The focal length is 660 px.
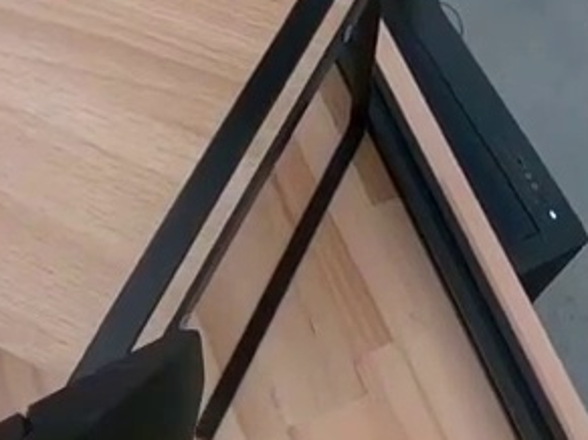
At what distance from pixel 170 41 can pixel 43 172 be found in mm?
69

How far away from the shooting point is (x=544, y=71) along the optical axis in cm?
134.9

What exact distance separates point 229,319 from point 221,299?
13 mm

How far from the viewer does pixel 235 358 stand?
0.359 m

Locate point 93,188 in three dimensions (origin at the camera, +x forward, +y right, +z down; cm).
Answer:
(24.2, -7.1, -1.1)

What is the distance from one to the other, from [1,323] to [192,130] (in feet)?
0.306

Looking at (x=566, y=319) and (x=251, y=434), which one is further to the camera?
(x=566, y=319)

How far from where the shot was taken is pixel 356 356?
1.170 ft

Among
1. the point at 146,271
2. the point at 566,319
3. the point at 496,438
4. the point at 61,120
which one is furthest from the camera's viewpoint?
the point at 566,319

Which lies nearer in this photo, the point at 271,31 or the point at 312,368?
the point at 271,31

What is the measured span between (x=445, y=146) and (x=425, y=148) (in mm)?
15

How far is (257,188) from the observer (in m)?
0.236

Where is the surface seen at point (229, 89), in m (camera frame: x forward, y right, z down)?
(0.252, -0.024, -0.049)

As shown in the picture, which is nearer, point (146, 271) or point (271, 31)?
point (146, 271)

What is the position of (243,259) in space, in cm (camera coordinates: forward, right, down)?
(38.2, -2.8, 2.3)

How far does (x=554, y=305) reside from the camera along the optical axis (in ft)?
3.855

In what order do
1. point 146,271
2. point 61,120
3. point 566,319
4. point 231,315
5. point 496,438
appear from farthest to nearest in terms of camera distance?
point 566,319, point 231,315, point 496,438, point 61,120, point 146,271

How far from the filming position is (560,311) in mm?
1171

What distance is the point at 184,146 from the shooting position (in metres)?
0.245

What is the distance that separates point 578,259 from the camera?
120.3 centimetres

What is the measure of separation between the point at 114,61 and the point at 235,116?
3.15 inches

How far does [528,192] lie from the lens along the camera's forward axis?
839 millimetres

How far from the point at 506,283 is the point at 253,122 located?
0.672 feet
